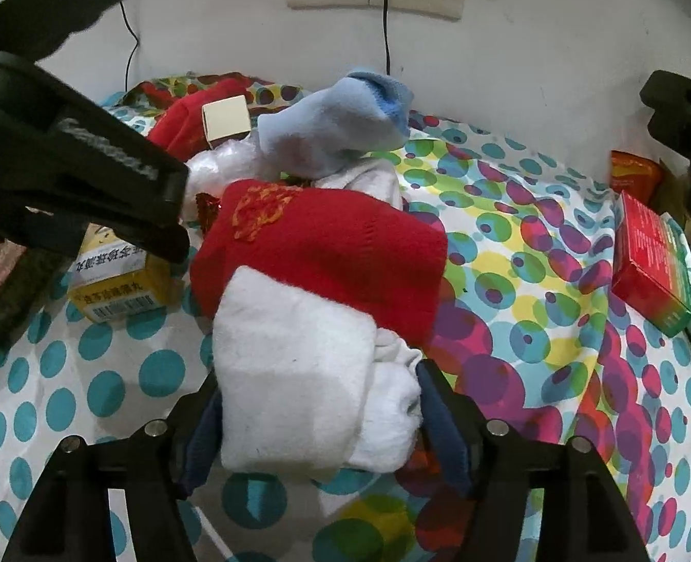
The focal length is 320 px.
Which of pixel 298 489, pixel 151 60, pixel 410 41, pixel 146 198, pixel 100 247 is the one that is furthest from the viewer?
pixel 151 60

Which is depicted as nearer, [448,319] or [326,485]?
[326,485]

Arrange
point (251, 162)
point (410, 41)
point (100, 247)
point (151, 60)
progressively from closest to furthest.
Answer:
point (100, 247) → point (251, 162) → point (410, 41) → point (151, 60)

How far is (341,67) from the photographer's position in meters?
0.273

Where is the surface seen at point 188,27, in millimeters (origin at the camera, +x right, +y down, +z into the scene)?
(-188, -318, 263)

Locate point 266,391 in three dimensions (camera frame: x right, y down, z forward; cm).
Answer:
(-2.1, 3.0, 8.0)

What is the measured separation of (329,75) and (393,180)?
0.213 meters

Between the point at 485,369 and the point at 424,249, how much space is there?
0.216 feet

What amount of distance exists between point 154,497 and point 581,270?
0.233m

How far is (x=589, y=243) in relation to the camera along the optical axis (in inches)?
7.12

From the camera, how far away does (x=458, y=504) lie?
9.0 cm

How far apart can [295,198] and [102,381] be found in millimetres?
127

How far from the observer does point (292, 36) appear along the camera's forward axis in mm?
257

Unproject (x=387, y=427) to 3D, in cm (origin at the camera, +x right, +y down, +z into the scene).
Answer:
(1.3, 4.1, 8.3)

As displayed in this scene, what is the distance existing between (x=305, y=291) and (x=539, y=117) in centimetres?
29.7

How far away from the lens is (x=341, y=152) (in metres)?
0.152

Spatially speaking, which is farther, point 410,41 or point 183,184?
point 410,41

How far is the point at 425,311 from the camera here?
11.6 centimetres

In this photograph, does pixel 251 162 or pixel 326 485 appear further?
pixel 251 162

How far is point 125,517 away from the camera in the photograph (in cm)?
7.7

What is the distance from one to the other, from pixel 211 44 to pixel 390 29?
8.52 inches

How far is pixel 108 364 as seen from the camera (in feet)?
0.394

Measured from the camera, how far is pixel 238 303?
8.8cm
